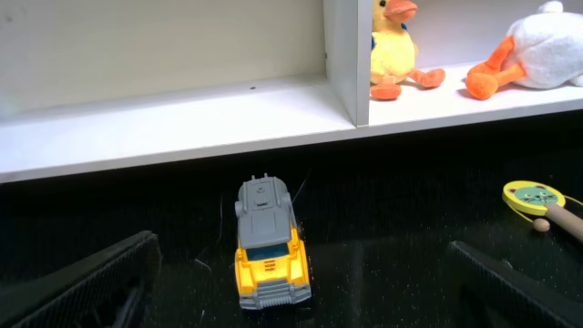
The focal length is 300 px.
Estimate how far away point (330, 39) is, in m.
0.379
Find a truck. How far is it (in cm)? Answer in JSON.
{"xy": [271, 276], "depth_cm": 21.7}
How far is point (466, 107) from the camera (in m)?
0.300
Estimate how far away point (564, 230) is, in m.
0.277
